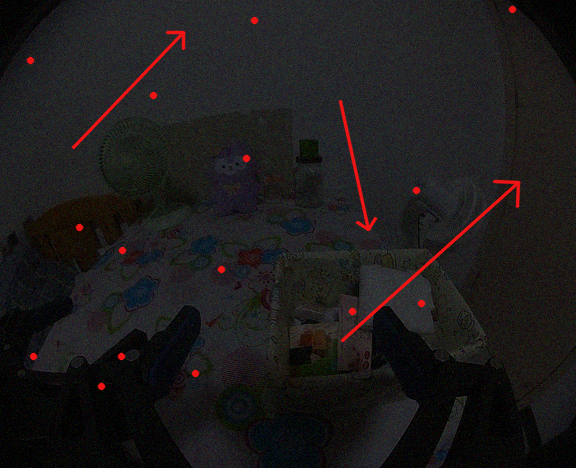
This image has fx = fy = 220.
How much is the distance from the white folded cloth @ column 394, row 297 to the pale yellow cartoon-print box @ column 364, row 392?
Roughly 9.7 centimetres
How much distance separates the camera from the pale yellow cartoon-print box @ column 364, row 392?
Roughly 12.6 centimetres
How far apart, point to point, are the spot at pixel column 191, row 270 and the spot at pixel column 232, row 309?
Roughly 13.6 centimetres
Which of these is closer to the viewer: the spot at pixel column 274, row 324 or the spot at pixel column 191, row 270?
The spot at pixel column 274, row 324
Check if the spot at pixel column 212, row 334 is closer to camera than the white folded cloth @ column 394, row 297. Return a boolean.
False
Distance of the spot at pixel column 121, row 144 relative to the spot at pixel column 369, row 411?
Roughly 66.1 centimetres
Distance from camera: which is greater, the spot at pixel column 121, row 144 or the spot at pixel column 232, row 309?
The spot at pixel column 121, row 144
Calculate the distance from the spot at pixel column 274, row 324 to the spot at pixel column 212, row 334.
Roughly 14.7 centimetres
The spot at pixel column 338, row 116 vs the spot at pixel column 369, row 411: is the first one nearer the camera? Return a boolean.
False
